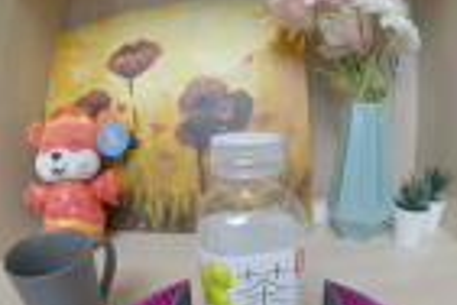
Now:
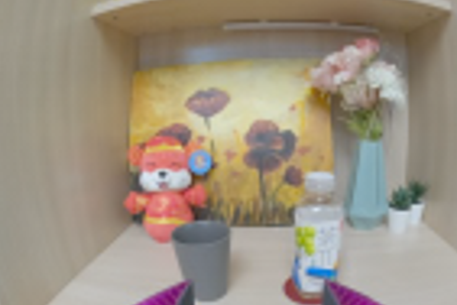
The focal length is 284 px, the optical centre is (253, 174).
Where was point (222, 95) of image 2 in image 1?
[152, 48]
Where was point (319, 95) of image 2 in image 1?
[287, 38]
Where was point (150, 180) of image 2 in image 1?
[43, 165]
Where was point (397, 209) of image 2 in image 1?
[407, 210]
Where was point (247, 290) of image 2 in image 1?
out of view
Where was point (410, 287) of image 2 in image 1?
out of view
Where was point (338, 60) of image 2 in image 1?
out of view
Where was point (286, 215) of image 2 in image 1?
hidden
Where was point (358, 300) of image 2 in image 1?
on the gripper
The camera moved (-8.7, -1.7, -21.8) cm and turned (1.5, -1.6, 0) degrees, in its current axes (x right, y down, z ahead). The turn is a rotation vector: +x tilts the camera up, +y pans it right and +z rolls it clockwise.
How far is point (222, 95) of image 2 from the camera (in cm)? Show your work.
Same point in image 1: (152, 48)
Lens distortion: too large to triangulate
Estimated depth: about 66.1 cm
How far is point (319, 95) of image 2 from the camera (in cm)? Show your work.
Same point in image 1: (287, 38)
Lens distortion: too large to triangulate
Estimated depth: about 64.4 cm
